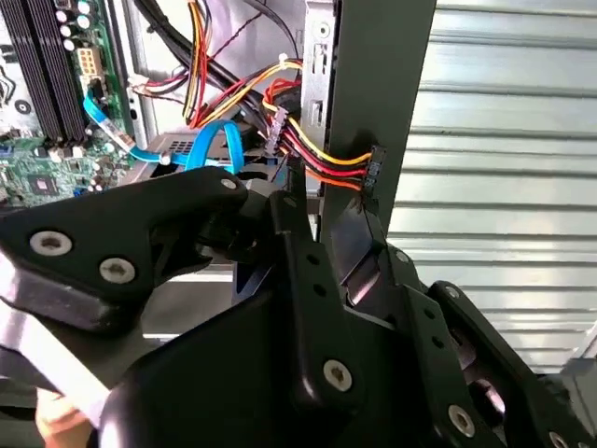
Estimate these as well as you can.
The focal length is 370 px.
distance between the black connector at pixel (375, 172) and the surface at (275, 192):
2 inches
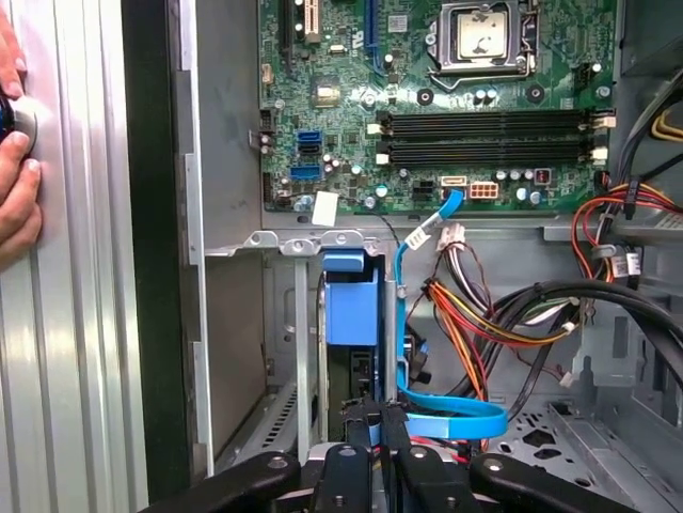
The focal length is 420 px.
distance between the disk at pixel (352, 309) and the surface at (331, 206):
4 inches
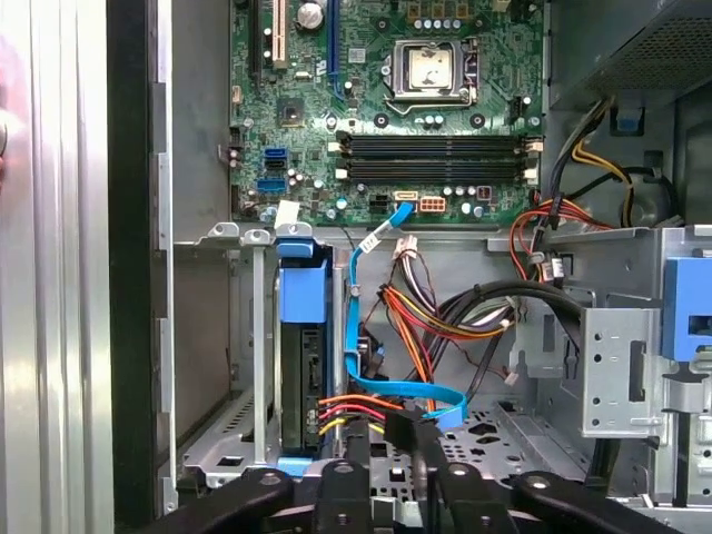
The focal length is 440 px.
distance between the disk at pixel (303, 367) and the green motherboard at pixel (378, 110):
9 inches
